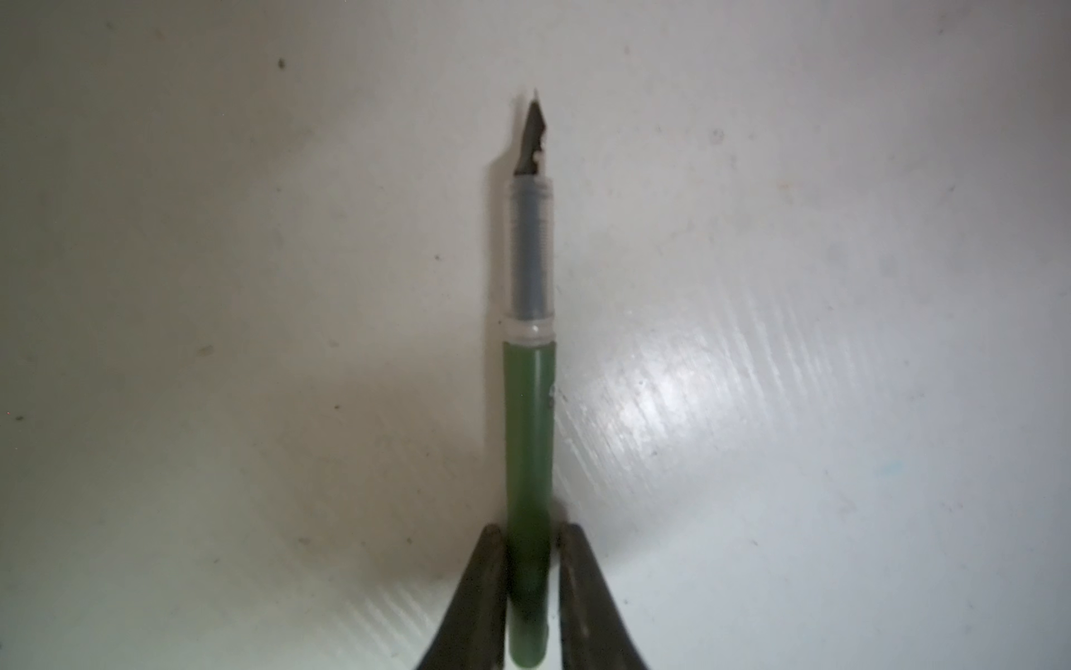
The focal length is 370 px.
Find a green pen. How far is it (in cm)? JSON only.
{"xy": [530, 240], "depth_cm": 7.5}
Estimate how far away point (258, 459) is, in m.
0.088
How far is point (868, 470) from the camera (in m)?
0.100
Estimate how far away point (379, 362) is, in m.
0.086
